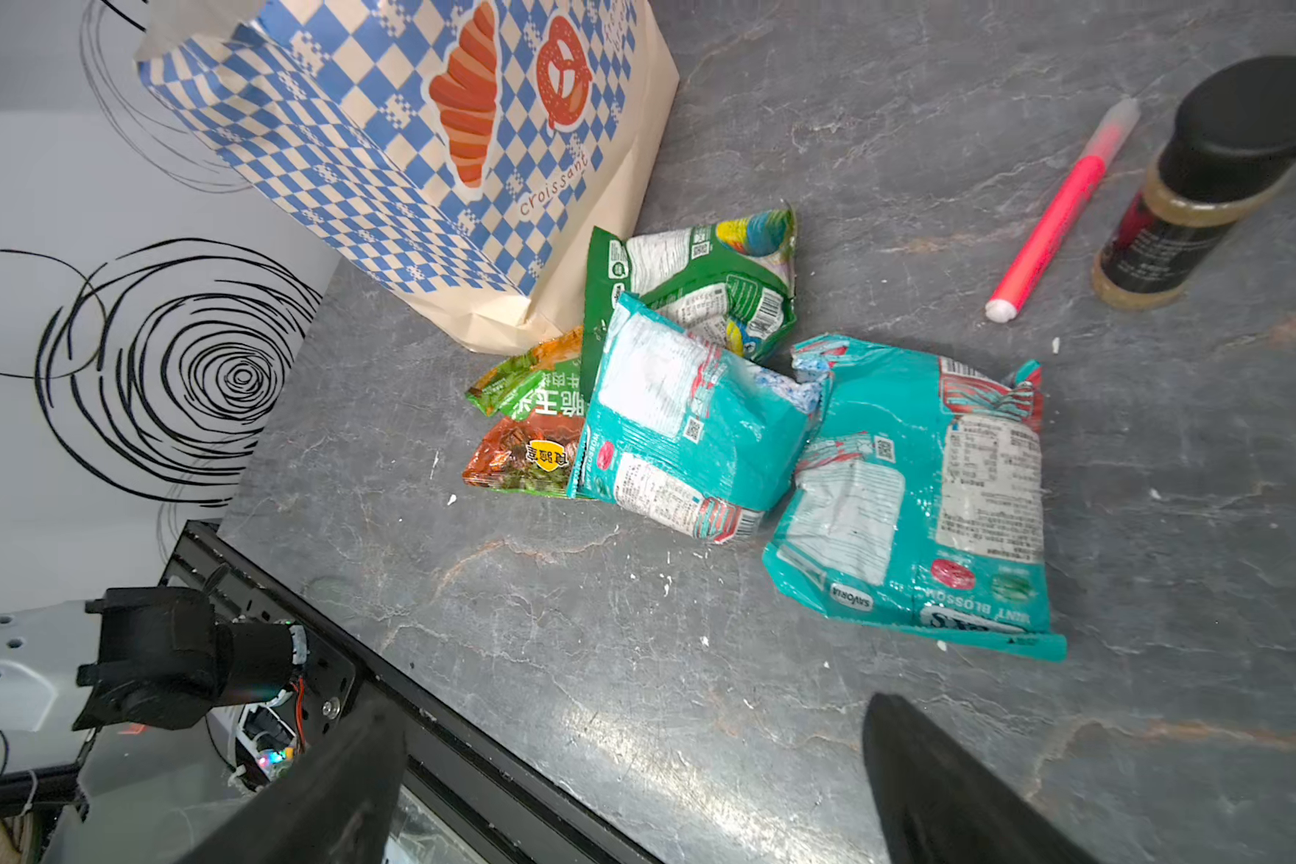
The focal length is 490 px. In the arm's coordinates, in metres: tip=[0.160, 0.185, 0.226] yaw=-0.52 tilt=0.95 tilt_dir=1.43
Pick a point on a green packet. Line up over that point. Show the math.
Green packet: pixel (708, 274)
Where the gripper would land: (807, 677)
Gap right in the picture ≈ -0.021 m
Gap up in the picture ≈ 0.221 m
Picture right, in the arm's axes = (cos(yaw), sin(yaw)) = (cos(-0.52), sin(-0.52)) = (0.868, -0.497)
Picture up, in the arm's axes = (-sin(yaw), cos(yaw)) = (0.497, 0.868)
Move = gap right · picture right + gap up · picture up = -0.021 · (0.868, -0.497) + 0.221 · (0.497, 0.868) = (0.092, 0.202) m
Goal = tip + move = (0.160, 0.185) + (0.092, 0.202) = (0.252, 0.387) m
Length of the move = √(0.092² + 0.202²) = 0.222 m
Lined up to begin with (within 0.02 m)? 0.222 ≥ 0.02, so no
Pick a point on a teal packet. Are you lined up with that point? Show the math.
Teal packet: pixel (909, 535)
Where the gripper would land: (807, 677)
Gap right in the picture ≈ 0.062 m
Gap up in the picture ≈ 0.061 m
Picture right, in the arm's axes = (cos(yaw), sin(yaw)) = (cos(-0.52), sin(-0.52)) = (0.868, -0.497)
Picture up, in the arm's axes = (-sin(yaw), cos(yaw)) = (0.497, 0.868)
Move = gap right · picture right + gap up · picture up = 0.062 · (0.868, -0.497) + 0.061 · (0.497, 0.868) = (0.084, 0.022) m
Goal = tip + move = (0.160, 0.185) + (0.084, 0.022) = (0.244, 0.207) m
Length of the move = √(0.084² + 0.022²) = 0.087 m
Lined up (within 0.02 m)? 0.087 ≥ 0.02, so no
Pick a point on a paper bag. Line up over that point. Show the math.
Paper bag: pixel (453, 133)
Where the gripper would land: (807, 677)
Gap right in the picture ≈ -0.109 m
Gap up in the picture ≈ 0.237 m
Picture right, in the arm's axes = (cos(yaw), sin(yaw)) = (cos(-0.52), sin(-0.52)) = (0.868, -0.497)
Picture up, in the arm's axes = (-sin(yaw), cos(yaw)) = (0.497, 0.868)
Move = gap right · picture right + gap up · picture up = -0.109 · (0.868, -0.497) + 0.237 · (0.497, 0.868) = (0.023, 0.260) m
Goal = tip + move = (0.160, 0.185) + (0.023, 0.260) = (0.183, 0.445) m
Length of the move = √(0.023² + 0.260²) = 0.261 m
Lined up to begin with (within 0.02 m)? 0.261 ≥ 0.02, so no
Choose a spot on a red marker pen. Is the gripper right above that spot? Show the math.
Red marker pen: pixel (1121, 118)
Where the gripper would land: (807, 677)
Gap right in the picture ≈ 0.207 m
Gap up in the picture ≈ 0.270 m
Picture right, in the arm's axes = (cos(yaw), sin(yaw)) = (cos(-0.52), sin(-0.52)) = (0.868, -0.497)
Picture up, in the arm's axes = (-sin(yaw), cos(yaw)) = (0.497, 0.868)
Move = gap right · picture right + gap up · picture up = 0.207 · (0.868, -0.497) + 0.270 · (0.497, 0.868) = (0.314, 0.131) m
Goal = tip + move = (0.160, 0.185) + (0.314, 0.131) = (0.474, 0.316) m
Length of the move = √(0.314² + 0.131²) = 0.340 m
Lined up (within 0.02 m)? 0.340 ≥ 0.02, so no
